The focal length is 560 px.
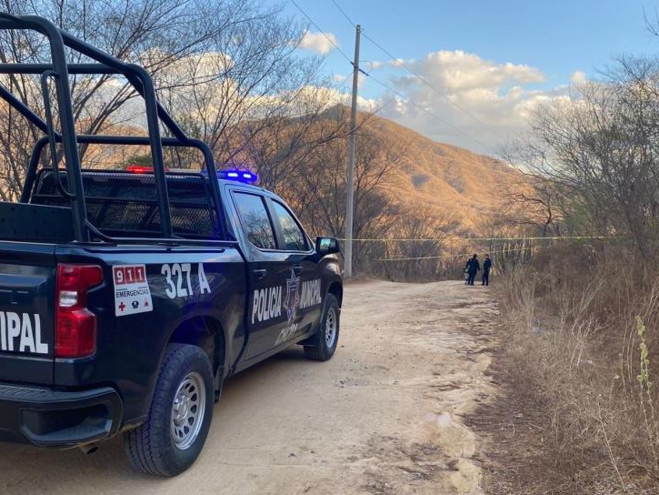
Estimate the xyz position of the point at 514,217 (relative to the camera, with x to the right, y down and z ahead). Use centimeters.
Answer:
(1457, -240, 4426)

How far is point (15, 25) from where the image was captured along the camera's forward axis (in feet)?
9.56

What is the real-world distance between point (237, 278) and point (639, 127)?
10.0 meters

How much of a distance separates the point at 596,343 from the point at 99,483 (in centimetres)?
561

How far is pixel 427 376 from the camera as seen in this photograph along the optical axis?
6.12m

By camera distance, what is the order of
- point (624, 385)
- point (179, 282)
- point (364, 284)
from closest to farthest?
point (179, 282) < point (624, 385) < point (364, 284)

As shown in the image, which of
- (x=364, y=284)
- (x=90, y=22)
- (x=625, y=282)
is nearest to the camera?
(x=625, y=282)

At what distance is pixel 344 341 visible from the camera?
8.03 m

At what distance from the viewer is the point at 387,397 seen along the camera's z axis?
5286mm

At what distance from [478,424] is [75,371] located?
10.5ft

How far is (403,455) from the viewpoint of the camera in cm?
391

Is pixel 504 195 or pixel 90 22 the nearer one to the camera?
pixel 90 22

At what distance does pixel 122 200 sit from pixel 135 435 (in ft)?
6.88

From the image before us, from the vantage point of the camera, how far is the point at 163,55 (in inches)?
466

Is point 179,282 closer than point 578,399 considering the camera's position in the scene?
Yes

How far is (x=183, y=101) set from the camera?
14850 mm

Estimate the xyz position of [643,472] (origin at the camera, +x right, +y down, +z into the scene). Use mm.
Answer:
(1872, 1343, 3341)

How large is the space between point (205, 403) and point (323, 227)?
32.0 m

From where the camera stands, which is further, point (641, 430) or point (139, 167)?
point (139, 167)

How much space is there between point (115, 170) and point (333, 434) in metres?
2.79

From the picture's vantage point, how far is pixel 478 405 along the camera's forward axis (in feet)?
16.7

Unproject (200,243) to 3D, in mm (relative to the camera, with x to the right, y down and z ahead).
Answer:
(-914, -29, 3980)

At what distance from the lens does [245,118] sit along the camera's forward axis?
16655mm
